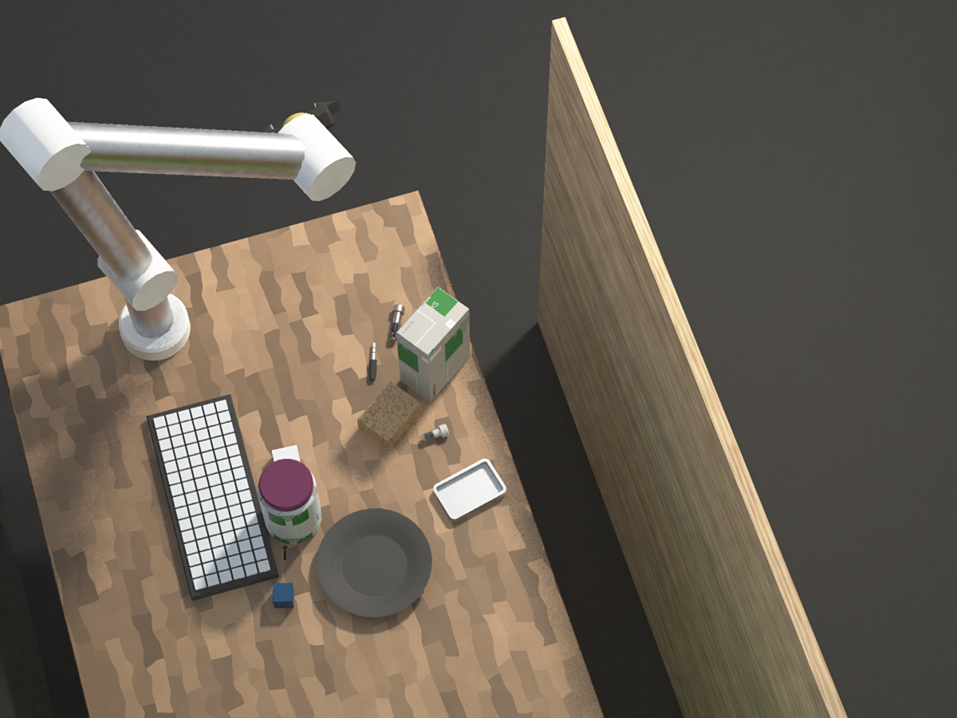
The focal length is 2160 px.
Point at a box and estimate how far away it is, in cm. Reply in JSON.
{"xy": [389, 416], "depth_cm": 322.0}
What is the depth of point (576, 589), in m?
3.784
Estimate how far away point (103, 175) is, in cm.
415.2
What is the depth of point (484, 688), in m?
3.073
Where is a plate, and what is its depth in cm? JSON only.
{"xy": [374, 562], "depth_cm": 315.2}
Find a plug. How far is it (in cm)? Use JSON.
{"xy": [372, 364], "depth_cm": 328.4}
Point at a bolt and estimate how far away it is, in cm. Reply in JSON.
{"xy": [396, 320], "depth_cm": 331.2}
